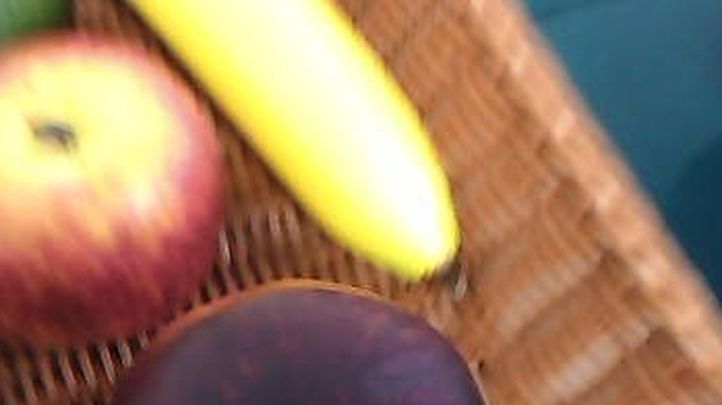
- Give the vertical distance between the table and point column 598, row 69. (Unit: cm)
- Its height is 0.0 cm.
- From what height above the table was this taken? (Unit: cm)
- The camera is at 24.9 cm.
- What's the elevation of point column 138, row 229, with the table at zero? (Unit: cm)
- Its height is 7.1 cm.
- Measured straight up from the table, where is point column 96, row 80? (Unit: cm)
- It's 7.7 cm up.
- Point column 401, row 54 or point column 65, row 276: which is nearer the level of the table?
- Point column 401, row 54 is lower.
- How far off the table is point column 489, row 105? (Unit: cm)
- Its height is 5.2 cm.
